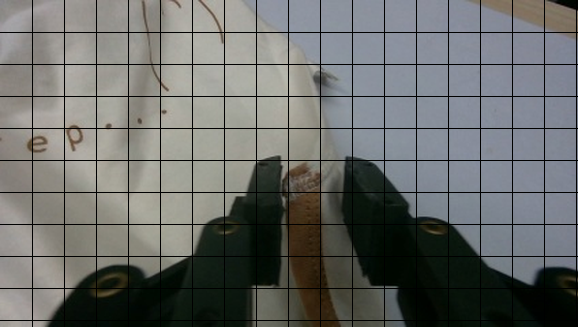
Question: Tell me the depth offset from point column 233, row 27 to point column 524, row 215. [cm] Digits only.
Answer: -4.0

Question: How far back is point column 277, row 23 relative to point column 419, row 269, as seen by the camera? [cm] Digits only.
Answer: 12.0

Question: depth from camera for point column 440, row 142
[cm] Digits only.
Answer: 14.7

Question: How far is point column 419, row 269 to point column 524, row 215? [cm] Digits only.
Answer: 10.5

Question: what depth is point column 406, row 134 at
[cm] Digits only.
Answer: 14.8

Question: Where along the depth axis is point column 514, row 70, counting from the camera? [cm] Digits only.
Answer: 17.6

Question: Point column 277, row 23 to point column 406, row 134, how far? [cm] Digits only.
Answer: 10.3

